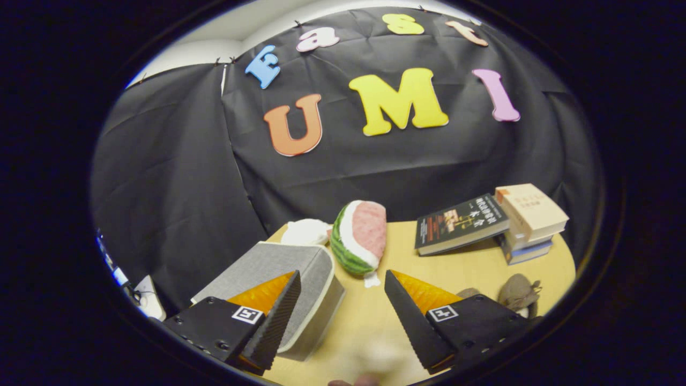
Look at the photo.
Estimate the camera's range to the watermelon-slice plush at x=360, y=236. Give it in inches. Approximately 16 inches
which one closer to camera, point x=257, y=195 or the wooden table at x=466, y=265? The wooden table at x=466, y=265
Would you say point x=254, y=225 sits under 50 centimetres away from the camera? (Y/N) N
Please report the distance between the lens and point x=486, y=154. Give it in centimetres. Approximately 52 centimetres
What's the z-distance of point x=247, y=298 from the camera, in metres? Approximately 0.08 metres
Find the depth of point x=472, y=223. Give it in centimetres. Approximately 36 centimetres
